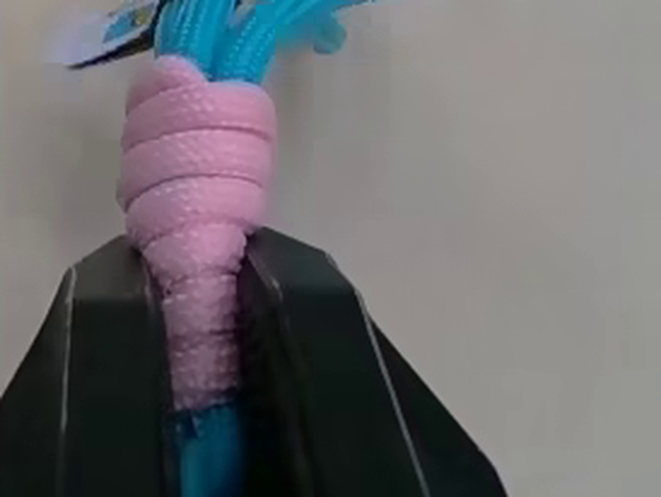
Input: quick check: the spot at pixel (252, 358) or the spot at pixel (107, 34) closer to cam?
Output: spot at pixel (252, 358)
Input: From the camera, how far is the spot at pixel (244, 136), in m? Just the number.
Output: 0.09
Input: Camera-to-spot at pixel (196, 476) range, in m? Just the number.
Output: 0.08
